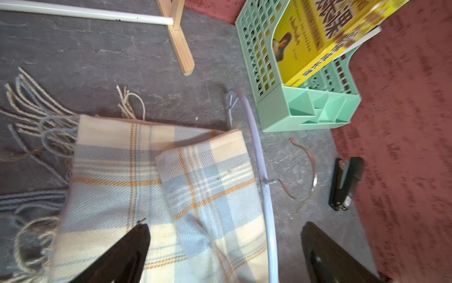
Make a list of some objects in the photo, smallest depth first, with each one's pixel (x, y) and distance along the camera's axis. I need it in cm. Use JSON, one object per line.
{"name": "plaid scarf", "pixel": [195, 190], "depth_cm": 23.1}
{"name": "yellow book", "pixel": [309, 34], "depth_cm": 29.2}
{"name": "wooden rack", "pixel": [171, 12], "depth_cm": 32.7}
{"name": "black stapler", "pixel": [347, 175], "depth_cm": 42.7}
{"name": "green plastic basket", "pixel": [330, 98], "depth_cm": 43.3}

